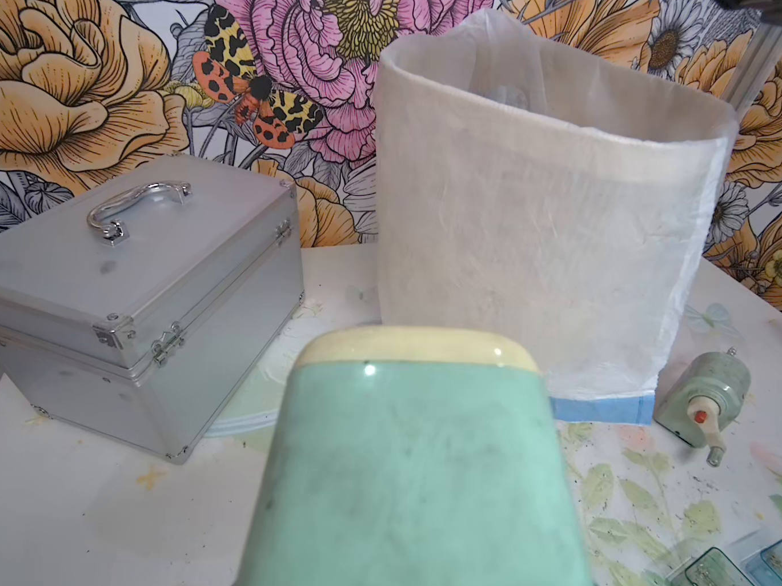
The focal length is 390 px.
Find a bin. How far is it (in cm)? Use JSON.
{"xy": [532, 233], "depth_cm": 24.7}
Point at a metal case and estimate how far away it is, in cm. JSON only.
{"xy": [116, 281], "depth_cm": 28.8}
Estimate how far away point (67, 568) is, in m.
0.294
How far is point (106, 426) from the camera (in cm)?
35.0
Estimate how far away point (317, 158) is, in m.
0.560
